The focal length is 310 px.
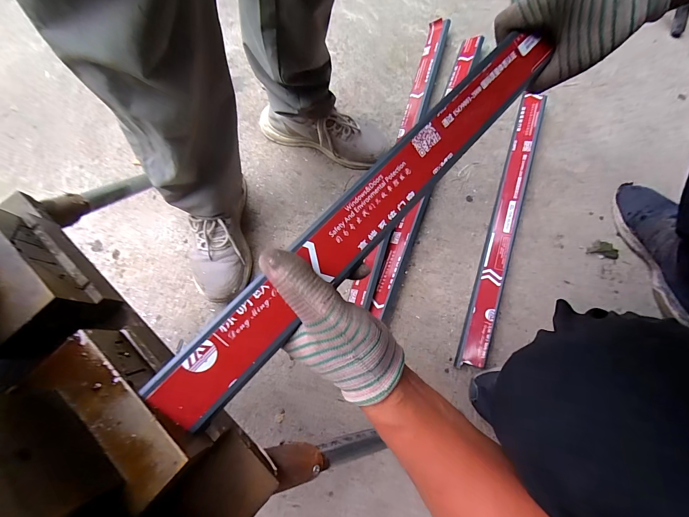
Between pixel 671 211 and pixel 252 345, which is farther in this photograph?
pixel 671 211

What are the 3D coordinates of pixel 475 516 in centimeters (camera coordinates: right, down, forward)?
(9.2, 18.2, 21.7)

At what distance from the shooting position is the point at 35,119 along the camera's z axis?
0.661 m

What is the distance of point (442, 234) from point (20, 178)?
875 millimetres

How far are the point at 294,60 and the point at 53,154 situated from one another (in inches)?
22.99

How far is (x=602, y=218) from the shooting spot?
0.614m

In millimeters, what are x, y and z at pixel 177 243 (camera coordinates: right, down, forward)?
(-328, -29, 607)

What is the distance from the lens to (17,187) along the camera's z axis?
63.7 cm

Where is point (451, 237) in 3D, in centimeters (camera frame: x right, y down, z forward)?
(21.1, -4.1, 60.8)

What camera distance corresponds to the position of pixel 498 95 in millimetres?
275

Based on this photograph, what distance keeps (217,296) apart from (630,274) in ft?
2.501

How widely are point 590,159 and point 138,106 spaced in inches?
31.77

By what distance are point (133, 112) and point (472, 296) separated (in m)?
0.563

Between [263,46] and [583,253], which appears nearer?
[263,46]

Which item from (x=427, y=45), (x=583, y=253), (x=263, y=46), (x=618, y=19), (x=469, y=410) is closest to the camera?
(x=618, y=19)

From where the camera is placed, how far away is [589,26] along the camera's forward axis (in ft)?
0.869

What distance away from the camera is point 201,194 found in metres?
0.483

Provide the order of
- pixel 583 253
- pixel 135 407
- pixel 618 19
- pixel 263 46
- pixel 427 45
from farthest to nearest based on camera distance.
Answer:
pixel 427 45 > pixel 583 253 > pixel 263 46 > pixel 618 19 > pixel 135 407

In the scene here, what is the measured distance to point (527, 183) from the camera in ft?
2.054

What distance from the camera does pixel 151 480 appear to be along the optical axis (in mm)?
175

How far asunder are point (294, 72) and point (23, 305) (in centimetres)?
43.2

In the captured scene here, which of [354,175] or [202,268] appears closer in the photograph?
[202,268]

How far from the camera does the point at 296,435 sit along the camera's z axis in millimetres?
516
